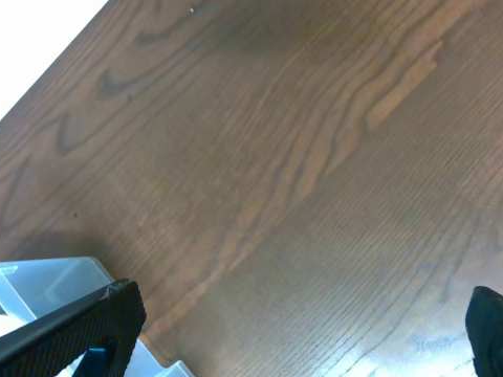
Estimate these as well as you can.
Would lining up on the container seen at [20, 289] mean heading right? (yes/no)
No
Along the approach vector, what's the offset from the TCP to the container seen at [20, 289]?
16.7 cm
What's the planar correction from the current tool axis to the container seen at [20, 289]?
Left: 25.6 cm; down: 14.2 cm
